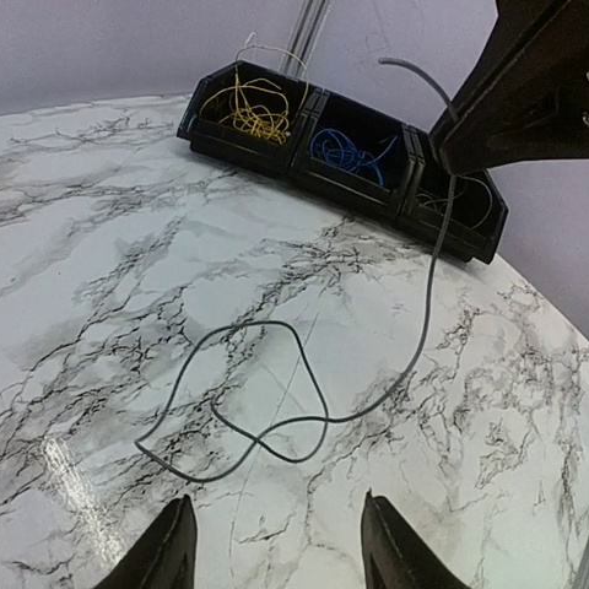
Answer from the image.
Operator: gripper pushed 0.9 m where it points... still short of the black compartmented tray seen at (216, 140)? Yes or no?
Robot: no
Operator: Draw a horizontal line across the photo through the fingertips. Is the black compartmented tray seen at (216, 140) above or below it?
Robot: The black compartmented tray seen at (216, 140) appears above the fingertips in the photo.
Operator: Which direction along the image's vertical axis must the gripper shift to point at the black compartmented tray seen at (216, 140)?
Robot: Head up to aim at the black compartmented tray seen at (216, 140).
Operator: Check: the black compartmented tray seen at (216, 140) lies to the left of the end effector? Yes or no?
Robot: yes
